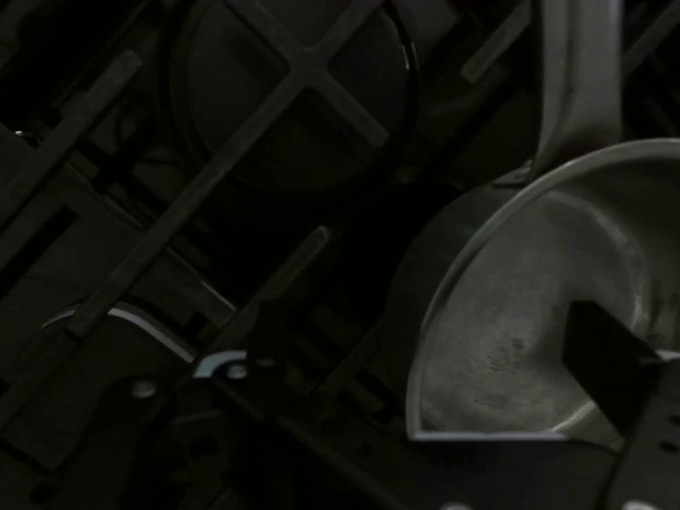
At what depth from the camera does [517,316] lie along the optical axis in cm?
23.9

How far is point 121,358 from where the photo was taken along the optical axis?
0.251 metres

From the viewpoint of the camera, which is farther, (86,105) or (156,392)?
(86,105)

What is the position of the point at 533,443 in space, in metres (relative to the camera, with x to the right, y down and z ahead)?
(0.035, 0.034, 0.095)

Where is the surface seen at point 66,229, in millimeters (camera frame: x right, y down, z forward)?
(-121, -11, 228)

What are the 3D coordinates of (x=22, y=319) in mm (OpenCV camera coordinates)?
(-147, 30, 238)

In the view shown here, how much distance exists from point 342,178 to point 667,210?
0.132m

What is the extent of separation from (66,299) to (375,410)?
0.528 ft

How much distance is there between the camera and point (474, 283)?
22.9 cm

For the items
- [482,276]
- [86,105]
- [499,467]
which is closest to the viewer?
[499,467]

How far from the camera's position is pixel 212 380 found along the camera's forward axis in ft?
0.367

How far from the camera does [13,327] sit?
0.238 m

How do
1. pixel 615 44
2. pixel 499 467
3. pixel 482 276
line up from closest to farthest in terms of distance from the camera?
pixel 499 467, pixel 615 44, pixel 482 276

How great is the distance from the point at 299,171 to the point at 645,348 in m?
0.155

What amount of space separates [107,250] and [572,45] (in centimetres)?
19.7

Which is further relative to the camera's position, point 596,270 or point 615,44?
point 596,270

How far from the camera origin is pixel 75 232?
0.229 meters

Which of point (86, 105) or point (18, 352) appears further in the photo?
point (18, 352)

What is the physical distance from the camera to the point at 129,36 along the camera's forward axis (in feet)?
0.755

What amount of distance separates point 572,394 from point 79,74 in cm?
27.2

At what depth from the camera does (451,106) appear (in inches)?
9.85

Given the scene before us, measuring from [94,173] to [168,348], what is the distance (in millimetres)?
90

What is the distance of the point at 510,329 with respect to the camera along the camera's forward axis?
240 millimetres
